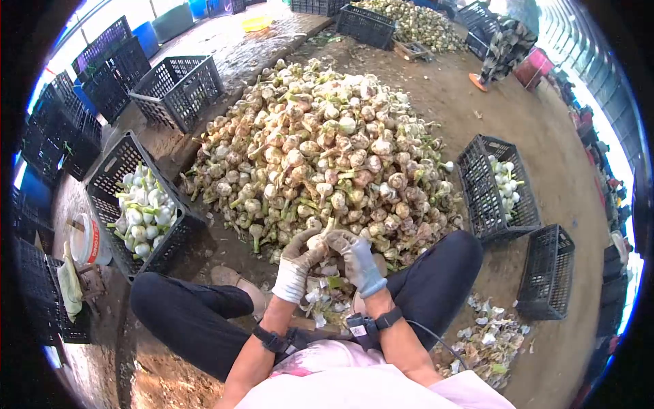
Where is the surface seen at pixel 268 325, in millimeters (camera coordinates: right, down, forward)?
(-105, 201, 305)

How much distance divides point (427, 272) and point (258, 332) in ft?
1.090

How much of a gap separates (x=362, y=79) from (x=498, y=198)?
71.7 cm

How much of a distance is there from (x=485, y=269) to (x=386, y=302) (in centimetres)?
62.7

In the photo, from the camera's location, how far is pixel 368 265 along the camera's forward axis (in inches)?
14.38

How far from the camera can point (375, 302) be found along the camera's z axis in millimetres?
346

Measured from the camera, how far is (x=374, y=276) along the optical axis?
14.09 inches

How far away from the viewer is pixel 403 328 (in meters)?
0.310

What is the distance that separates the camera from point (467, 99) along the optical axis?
3.560 ft

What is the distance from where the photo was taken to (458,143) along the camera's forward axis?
96.5 centimetres

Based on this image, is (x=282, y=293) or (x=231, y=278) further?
(x=231, y=278)

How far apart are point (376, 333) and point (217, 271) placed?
52.0 centimetres

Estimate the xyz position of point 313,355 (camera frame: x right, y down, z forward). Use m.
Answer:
(-0.031, 0.264, 0.304)

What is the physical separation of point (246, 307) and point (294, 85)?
770mm

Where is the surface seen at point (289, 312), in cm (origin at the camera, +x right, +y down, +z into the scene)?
(-7.2, 18.4, 33.1)

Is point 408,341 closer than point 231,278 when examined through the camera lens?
Yes

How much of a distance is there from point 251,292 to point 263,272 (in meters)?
0.095

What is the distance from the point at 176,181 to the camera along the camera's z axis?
2.154 feet

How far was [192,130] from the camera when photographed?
2.297ft

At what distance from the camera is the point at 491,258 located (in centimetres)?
66.0
